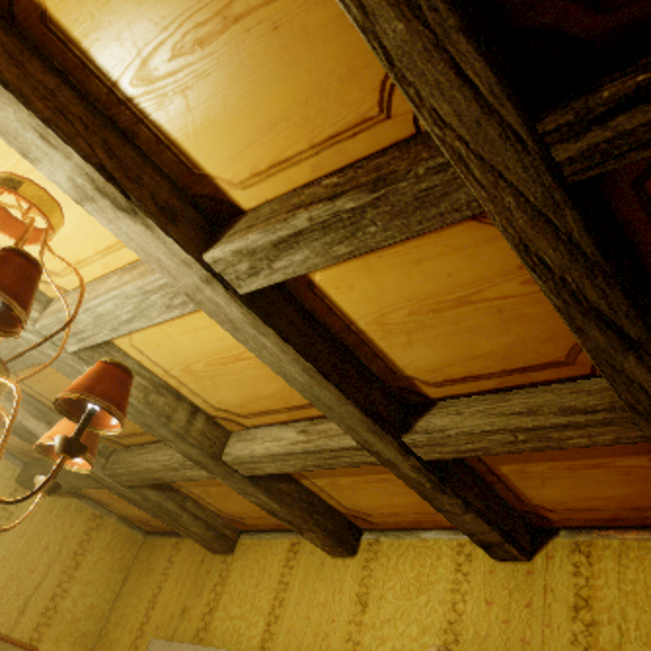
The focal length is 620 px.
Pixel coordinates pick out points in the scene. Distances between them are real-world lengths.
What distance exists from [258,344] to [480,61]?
1019 millimetres

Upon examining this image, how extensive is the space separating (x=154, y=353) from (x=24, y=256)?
1.06 meters

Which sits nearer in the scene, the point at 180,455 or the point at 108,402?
the point at 108,402

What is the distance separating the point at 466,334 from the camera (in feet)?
5.31

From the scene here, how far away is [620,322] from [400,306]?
547mm

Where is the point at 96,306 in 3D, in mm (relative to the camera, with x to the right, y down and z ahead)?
(-647, -62, 1818)

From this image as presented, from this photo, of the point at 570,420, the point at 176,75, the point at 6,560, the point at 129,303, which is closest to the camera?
the point at 176,75

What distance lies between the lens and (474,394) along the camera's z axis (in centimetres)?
184

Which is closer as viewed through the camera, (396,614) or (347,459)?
(347,459)

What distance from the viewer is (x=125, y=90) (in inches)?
50.7

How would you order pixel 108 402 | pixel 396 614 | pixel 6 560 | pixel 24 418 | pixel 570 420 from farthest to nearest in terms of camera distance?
pixel 6 560
pixel 24 418
pixel 396 614
pixel 570 420
pixel 108 402

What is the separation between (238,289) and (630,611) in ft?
5.47

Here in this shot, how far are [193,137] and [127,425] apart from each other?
1.77 meters

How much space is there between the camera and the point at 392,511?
2.73 metres

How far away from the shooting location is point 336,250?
1330mm

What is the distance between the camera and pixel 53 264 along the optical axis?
192 centimetres

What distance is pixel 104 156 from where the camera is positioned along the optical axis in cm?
134

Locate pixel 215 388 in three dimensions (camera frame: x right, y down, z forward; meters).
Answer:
(-0.39, 0.21, 2.28)

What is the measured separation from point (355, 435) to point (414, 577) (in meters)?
1.03

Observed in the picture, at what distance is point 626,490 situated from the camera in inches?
80.0

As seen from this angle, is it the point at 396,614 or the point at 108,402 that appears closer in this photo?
the point at 108,402

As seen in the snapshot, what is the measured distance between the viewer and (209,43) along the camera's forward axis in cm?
114

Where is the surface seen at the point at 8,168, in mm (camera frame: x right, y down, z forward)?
(-808, -409, 1609)
